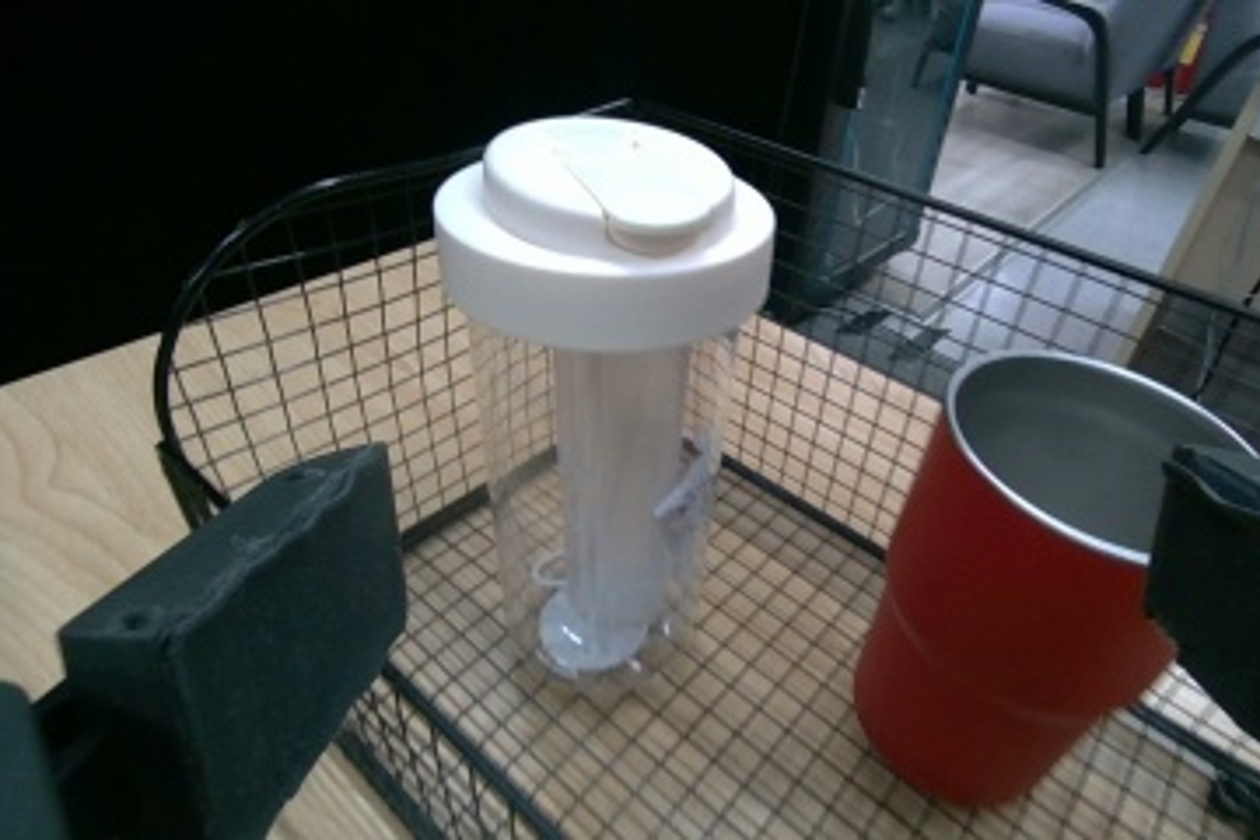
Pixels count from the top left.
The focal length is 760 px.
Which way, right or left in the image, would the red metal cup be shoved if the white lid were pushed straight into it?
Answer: Right
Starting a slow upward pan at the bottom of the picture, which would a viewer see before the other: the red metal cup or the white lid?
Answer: The red metal cup
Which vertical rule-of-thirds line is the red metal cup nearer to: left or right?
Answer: Right
